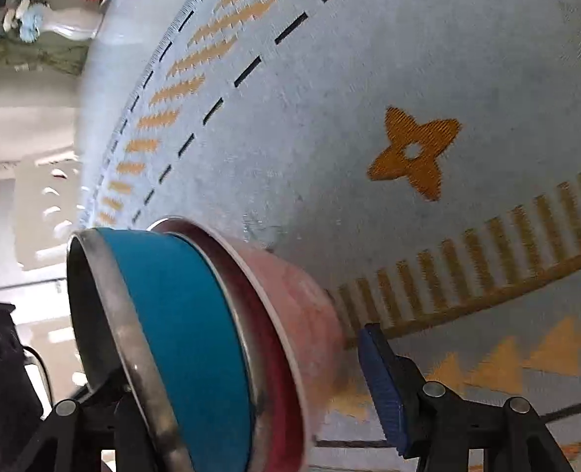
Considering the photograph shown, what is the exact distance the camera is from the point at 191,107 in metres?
0.21

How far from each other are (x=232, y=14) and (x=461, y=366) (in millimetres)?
250

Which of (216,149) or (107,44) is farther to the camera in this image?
(107,44)

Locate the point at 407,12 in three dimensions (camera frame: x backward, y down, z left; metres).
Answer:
(-0.101, -0.100, -0.052)

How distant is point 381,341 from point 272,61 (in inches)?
6.05

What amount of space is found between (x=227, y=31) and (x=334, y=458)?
0.945 ft

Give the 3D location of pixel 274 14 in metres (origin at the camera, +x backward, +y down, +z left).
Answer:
(-0.150, -0.136, 0.009)

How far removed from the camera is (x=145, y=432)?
0.194ft

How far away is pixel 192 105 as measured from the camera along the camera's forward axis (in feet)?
0.69

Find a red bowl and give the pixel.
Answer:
(299, 312)

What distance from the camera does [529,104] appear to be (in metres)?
0.08

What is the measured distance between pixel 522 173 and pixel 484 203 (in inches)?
0.74

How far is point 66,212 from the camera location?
643mm

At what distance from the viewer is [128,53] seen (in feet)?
1.05

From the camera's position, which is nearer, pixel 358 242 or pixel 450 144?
pixel 450 144

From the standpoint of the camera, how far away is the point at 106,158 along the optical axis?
367mm

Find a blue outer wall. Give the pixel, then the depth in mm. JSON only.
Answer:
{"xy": [182, 337], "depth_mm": 72}

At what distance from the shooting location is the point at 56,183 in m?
0.65

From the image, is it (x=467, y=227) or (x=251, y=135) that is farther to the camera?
(x=251, y=135)
